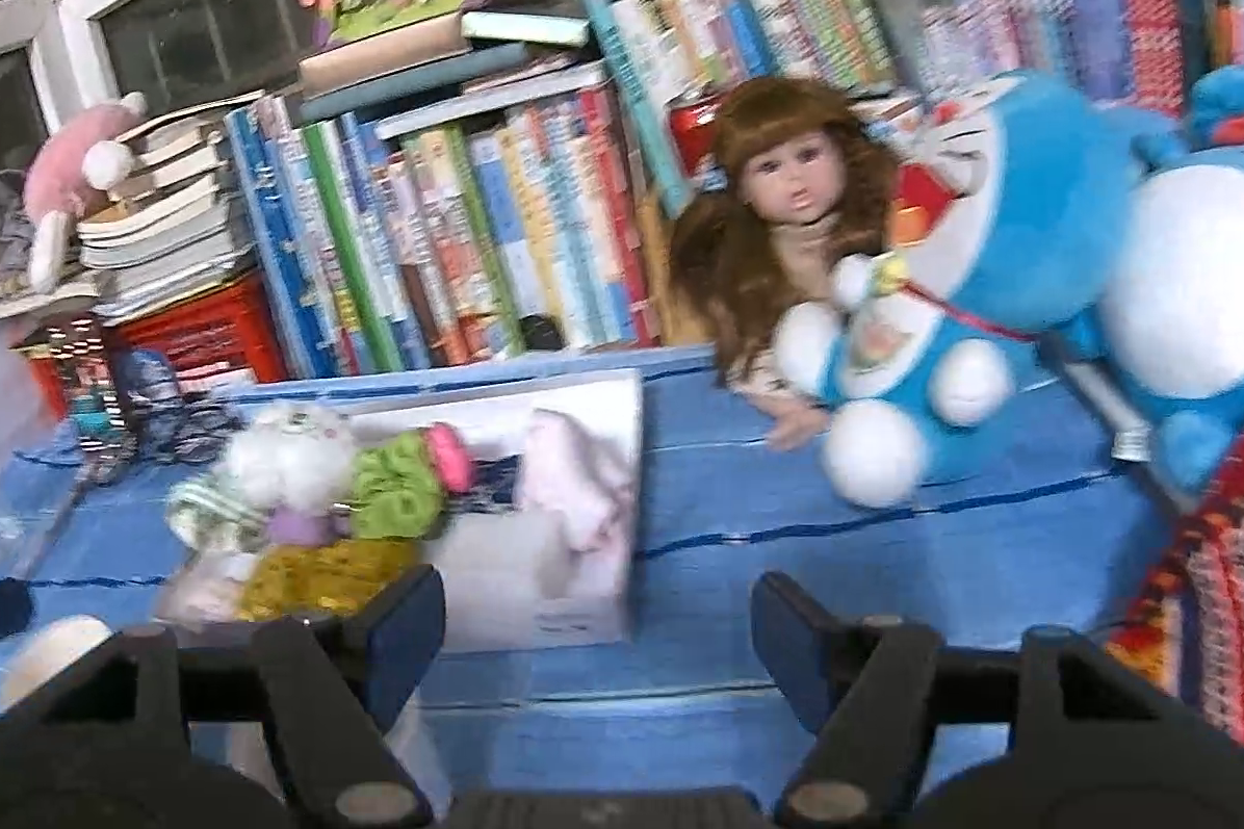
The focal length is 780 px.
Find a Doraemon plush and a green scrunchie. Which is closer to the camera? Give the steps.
Doraemon plush: pixel (1016, 184), depth ≈ 31.6 cm
Green scrunchie: pixel (397, 489), depth ≈ 44.3 cm
Depths: 31.6 < 44.3
Answer: Doraemon plush
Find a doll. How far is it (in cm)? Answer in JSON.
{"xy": [756, 245], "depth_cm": 52.2}
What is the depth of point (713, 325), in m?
0.562
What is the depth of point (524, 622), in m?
0.371
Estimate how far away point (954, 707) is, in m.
0.079
